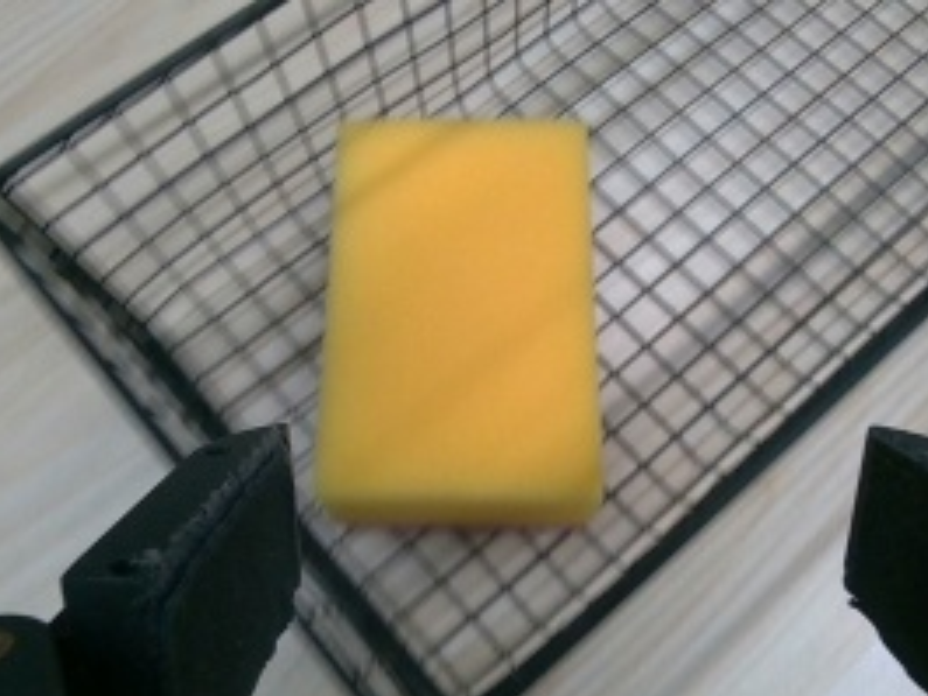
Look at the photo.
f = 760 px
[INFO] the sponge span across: 66 millimetres
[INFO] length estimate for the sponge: 109 millimetres
